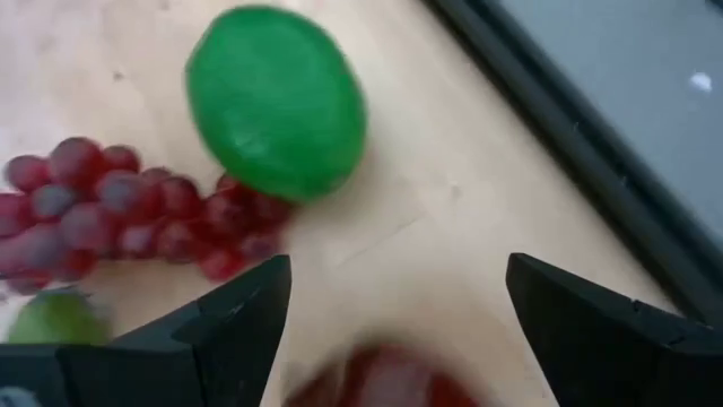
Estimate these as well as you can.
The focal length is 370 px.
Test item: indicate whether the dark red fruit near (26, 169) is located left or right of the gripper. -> Should be left.
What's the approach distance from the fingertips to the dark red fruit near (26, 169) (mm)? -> Approximately 50 millimeters.
